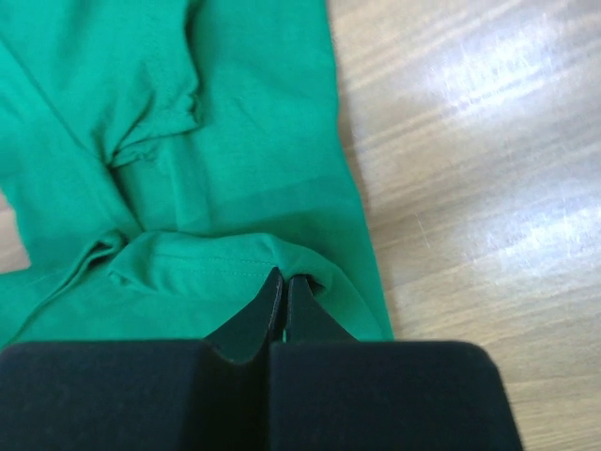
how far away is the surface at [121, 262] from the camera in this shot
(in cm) 20.5 cm.
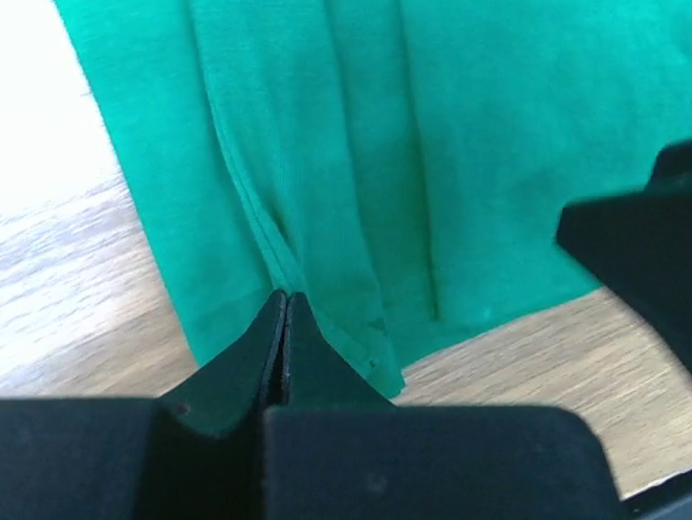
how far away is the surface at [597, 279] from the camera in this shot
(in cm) 11.9 cm.
